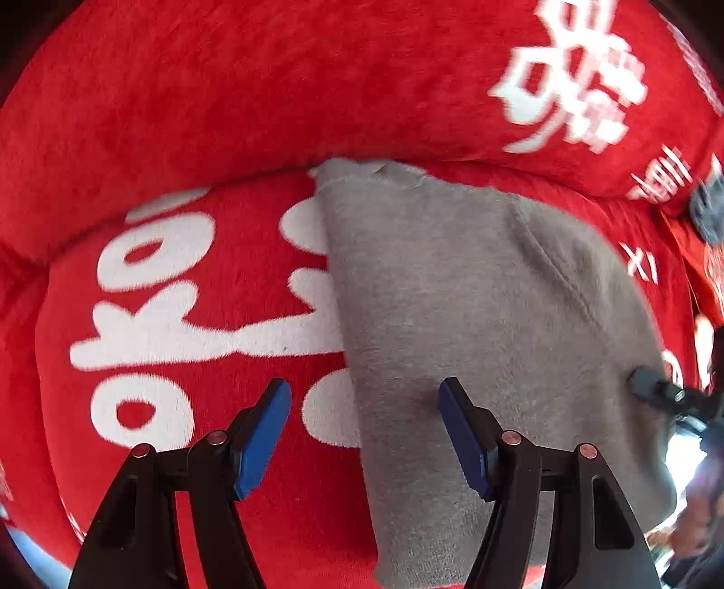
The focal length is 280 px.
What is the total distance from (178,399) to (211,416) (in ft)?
0.10

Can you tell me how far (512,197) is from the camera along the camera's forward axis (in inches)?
7.85

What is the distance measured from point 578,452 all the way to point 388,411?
9.1 cm

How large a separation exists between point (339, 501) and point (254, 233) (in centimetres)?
19.6

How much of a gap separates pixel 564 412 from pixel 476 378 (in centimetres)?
7.2

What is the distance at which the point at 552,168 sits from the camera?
0.685ft

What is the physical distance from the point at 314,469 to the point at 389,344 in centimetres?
9.1

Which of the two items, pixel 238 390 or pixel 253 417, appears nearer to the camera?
pixel 253 417

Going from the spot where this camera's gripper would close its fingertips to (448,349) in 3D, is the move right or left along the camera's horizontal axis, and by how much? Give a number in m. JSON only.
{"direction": "right", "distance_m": 0.047}

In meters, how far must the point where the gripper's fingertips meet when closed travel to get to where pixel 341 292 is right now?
0.06

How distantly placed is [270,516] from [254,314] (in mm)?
137

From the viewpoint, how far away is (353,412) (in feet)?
0.53

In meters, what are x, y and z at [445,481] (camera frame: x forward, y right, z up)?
(0.114, 0.040, -0.085)

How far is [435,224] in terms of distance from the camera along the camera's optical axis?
18.5cm

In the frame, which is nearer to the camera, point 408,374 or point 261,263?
point 408,374

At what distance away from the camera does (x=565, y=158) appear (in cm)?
18.6

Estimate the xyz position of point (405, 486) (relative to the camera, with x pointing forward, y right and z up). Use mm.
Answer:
(114, 20, -86)

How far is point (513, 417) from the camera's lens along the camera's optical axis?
0.434 feet

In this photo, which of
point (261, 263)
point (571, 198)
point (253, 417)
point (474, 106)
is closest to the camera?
point (253, 417)

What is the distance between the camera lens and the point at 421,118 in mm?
156

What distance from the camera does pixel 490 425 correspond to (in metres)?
0.08

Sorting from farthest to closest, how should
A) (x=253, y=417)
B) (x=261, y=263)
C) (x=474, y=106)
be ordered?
1. (x=261, y=263)
2. (x=474, y=106)
3. (x=253, y=417)

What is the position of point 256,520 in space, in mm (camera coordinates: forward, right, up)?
(132, -69, -138)

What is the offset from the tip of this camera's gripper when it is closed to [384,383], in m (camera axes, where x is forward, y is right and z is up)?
(0.008, 0.011, -0.004)

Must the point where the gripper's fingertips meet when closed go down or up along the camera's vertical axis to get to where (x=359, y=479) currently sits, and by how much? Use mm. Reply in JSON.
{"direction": "down", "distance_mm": 71}

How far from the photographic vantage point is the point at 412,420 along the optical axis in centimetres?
12.8
